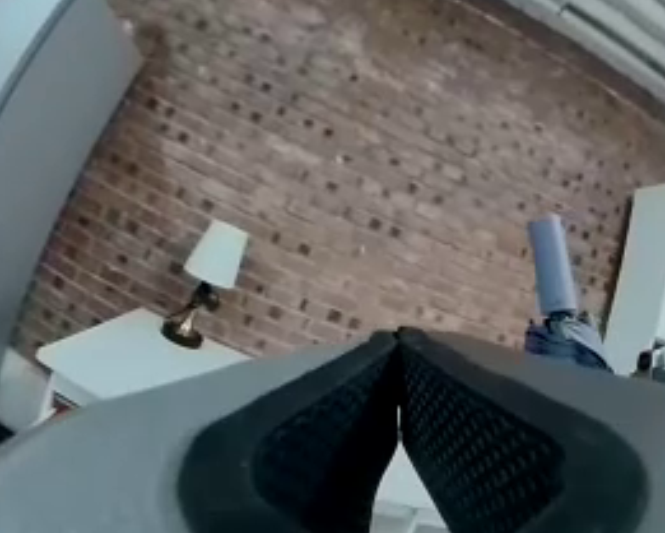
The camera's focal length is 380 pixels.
measured depth of the point at 564,138 - 1.4 metres
depth at the point at 579,131 - 1.4 metres
3D dist the point at 579,131 to the point at 605,294 - 0.7 metres
camera range to the point at 605,294 - 1.5 metres
depth of the point at 396,271 - 1.4 metres
the point at 513,286 to the point at 141,108 depth separation - 0.2 metres
the point at 457,189 z distance from camera - 1.4 metres
